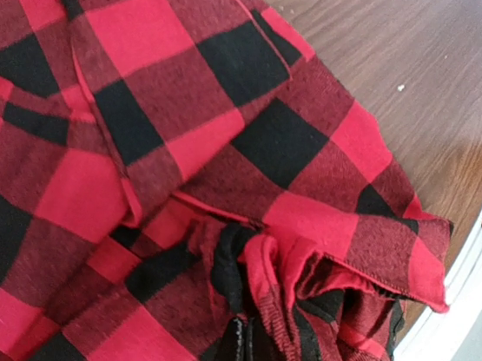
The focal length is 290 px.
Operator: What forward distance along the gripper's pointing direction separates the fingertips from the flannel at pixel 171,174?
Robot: 4.5 centimetres
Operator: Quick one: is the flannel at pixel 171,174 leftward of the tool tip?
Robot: yes
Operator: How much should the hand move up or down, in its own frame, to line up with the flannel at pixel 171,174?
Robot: up: 4.0 centimetres
